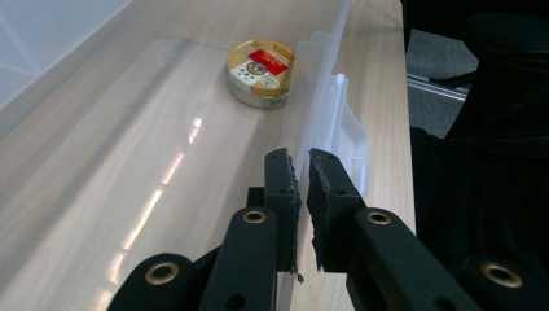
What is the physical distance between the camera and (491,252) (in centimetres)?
25.6

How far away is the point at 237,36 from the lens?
31.5 cm

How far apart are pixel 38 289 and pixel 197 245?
0.091 metres

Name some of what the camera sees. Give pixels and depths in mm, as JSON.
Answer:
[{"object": "red label", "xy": [268, 61], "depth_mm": 253}]

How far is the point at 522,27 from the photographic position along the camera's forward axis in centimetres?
33.4

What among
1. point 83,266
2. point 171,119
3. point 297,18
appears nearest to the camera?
point 83,266

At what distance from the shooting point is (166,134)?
23.1 cm

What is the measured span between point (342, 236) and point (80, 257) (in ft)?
0.570

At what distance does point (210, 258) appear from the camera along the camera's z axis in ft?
0.216

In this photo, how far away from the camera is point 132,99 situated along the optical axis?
247 millimetres

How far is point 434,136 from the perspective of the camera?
1.262ft

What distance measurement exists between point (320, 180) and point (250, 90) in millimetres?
167

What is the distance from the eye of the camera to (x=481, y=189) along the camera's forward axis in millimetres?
301

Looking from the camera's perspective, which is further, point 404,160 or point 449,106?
point 449,106

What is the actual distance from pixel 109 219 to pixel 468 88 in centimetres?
152.2

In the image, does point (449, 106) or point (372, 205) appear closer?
point (372, 205)

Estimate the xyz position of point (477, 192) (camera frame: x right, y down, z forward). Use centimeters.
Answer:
(22.0, 4.1, 30.0)

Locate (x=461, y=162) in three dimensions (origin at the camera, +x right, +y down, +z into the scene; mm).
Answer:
(225, 9, 333)
